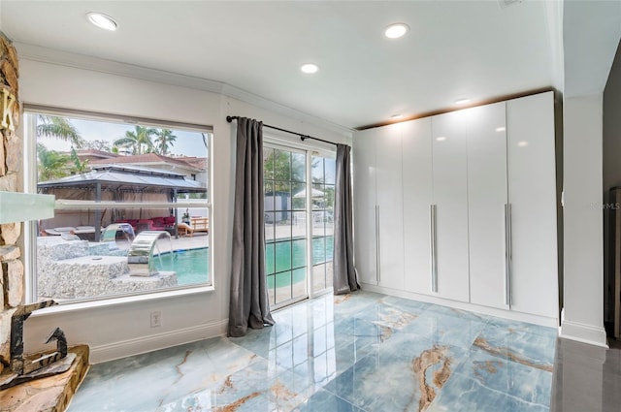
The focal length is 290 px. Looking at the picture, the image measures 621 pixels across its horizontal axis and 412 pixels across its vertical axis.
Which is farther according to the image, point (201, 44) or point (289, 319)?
point (289, 319)

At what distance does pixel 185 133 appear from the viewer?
2809 mm

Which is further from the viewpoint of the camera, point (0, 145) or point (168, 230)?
point (168, 230)

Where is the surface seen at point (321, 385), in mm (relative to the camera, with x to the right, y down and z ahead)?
(77, 1245, 2035)

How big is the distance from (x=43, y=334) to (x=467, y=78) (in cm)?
403

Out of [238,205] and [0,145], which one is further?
[238,205]

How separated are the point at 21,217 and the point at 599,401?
9.68 ft

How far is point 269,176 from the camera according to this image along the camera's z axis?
11.4 ft

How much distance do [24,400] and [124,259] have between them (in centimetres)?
110

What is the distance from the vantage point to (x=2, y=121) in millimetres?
1823

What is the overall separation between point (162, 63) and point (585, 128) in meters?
3.65

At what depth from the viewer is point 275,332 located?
2.90 meters

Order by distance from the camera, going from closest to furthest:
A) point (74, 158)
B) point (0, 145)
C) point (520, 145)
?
point (0, 145)
point (74, 158)
point (520, 145)

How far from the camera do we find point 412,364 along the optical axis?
228 cm

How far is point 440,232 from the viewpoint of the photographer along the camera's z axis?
11.8 ft

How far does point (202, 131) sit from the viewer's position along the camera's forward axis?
2.83m

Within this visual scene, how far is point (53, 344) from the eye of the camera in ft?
7.26

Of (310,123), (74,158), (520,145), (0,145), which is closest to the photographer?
(0,145)

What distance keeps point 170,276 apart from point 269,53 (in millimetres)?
2151

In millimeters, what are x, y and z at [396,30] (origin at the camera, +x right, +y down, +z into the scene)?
(568, -1162, 1941)

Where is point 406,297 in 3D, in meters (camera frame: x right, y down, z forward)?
(1.28, 1.23, 3.94)

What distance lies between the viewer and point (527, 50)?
7.23 ft

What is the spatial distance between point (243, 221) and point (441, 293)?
2566 millimetres
